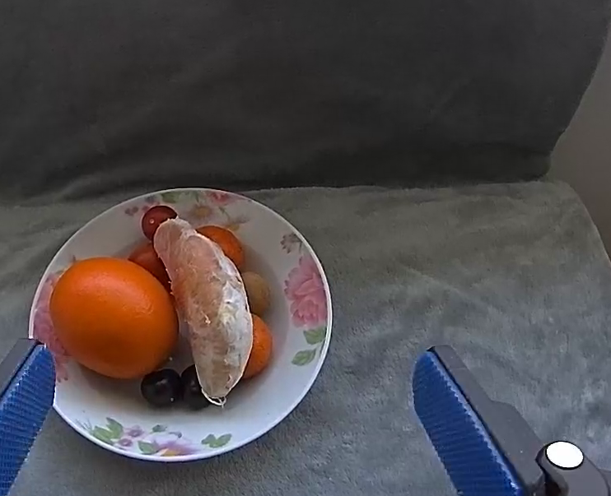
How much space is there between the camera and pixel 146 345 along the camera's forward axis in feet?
0.838

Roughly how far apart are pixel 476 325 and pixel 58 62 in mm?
329

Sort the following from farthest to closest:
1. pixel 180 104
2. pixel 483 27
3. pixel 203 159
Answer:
pixel 203 159
pixel 180 104
pixel 483 27

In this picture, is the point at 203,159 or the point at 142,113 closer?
the point at 142,113

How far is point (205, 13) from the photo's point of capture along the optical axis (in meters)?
0.282

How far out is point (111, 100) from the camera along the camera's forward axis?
12.90 inches

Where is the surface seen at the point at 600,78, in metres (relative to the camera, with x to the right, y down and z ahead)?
(0.250, -0.132, 0.353)

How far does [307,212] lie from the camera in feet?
1.200

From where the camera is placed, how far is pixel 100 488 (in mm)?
249

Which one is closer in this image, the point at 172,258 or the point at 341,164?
the point at 172,258

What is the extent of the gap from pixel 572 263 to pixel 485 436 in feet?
1.012

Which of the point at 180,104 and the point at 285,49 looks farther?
the point at 180,104

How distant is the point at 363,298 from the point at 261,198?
0.106 m

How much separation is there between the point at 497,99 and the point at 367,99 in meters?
0.099

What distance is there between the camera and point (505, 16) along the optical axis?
0.951 ft

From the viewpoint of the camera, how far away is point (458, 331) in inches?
12.43

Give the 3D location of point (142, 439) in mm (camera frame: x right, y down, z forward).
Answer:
(-83, 103, 245)

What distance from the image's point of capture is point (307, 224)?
1.176 ft

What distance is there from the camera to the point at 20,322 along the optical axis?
304 millimetres

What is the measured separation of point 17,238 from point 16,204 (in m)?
0.059

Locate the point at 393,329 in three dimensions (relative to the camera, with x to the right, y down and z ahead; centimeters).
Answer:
(5.6, 5.1, 31.6)

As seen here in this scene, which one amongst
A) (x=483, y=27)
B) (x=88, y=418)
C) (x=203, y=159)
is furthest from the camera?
(x=203, y=159)

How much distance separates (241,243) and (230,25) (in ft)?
0.458
